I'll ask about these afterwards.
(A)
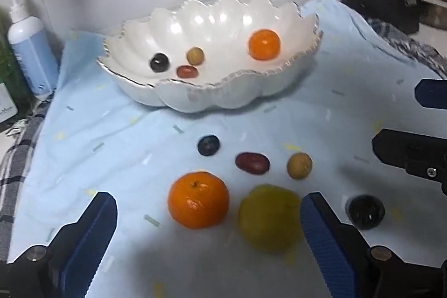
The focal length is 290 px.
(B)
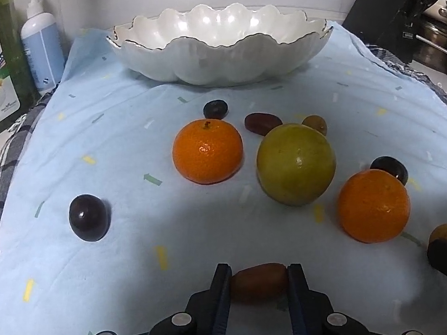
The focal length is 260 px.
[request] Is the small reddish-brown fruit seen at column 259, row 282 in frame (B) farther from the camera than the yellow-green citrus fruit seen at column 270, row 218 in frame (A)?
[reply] No
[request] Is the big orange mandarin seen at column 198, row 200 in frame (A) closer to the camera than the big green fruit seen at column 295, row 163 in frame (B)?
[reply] No
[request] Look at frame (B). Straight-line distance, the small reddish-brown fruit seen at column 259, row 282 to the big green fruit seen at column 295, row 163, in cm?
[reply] 6.4 cm
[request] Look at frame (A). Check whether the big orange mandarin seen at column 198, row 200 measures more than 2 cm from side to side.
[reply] Yes
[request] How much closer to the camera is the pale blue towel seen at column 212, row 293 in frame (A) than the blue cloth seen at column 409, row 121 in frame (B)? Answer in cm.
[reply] 7.7 cm
